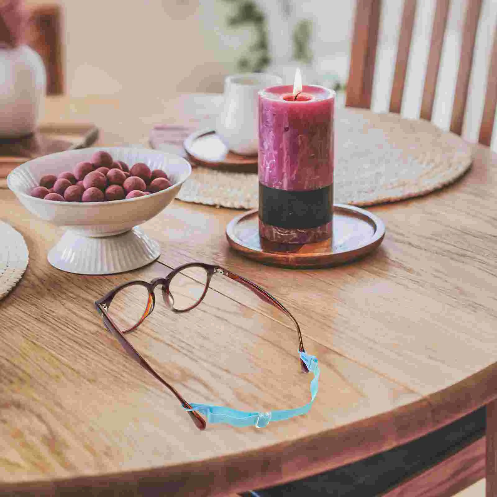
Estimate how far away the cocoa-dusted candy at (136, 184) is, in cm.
77.9
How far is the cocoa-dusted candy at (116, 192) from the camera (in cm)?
76.4
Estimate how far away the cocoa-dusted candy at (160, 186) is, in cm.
79.6
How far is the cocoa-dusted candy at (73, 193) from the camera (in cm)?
75.6
